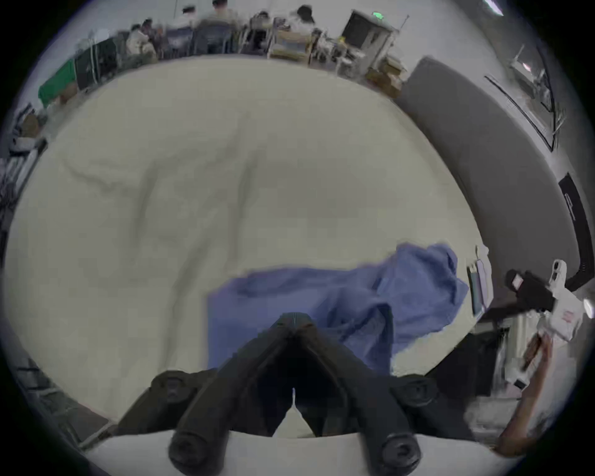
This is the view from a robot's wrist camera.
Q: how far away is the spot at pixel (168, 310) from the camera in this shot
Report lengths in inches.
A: 6.2 in
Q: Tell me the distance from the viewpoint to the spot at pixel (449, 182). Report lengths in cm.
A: 51.4 cm
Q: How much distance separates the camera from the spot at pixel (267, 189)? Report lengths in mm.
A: 255 mm
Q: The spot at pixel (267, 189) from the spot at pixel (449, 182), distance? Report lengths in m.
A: 0.717 m
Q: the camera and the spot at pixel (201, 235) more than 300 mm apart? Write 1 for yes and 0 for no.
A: 0
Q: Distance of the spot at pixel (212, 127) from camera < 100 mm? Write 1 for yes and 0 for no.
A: 0
